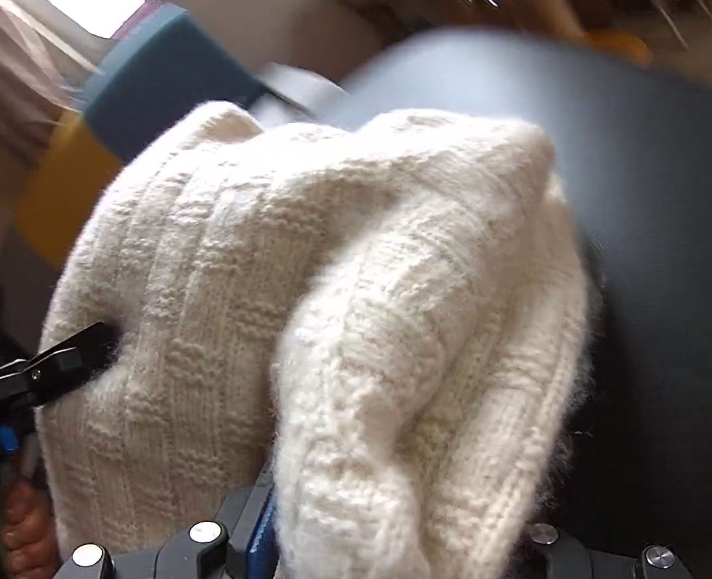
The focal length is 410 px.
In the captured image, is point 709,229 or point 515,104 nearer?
point 709,229

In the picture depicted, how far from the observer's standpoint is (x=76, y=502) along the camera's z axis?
0.417 ft

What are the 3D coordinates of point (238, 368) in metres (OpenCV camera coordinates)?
(-0.037, 0.024, 0.122)

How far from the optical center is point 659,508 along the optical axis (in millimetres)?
93

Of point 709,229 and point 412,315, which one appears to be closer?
point 412,315

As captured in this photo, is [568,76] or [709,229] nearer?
[709,229]

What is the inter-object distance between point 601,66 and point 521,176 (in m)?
0.219

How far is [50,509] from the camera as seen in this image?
156 mm

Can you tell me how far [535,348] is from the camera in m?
0.095

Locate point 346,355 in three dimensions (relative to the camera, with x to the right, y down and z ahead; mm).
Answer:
(-2, 14, 88)

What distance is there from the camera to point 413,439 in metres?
0.089

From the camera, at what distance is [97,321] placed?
143 mm

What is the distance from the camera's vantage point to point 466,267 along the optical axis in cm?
9.9

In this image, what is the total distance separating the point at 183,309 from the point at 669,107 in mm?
272

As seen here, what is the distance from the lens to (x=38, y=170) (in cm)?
87.6

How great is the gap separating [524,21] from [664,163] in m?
0.857

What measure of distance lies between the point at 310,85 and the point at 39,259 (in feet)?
3.158
